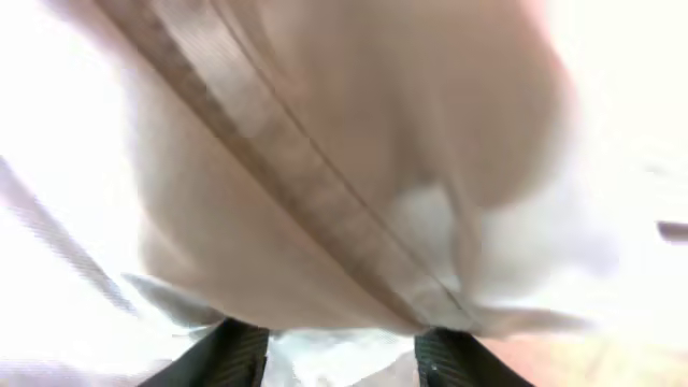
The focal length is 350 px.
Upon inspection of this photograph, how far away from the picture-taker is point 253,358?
8.1 centimetres

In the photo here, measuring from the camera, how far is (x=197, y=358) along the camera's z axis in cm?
6.2

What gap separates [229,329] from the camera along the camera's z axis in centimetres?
7.3

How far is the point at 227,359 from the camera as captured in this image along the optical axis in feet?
0.21

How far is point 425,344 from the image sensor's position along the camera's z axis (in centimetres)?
8.7
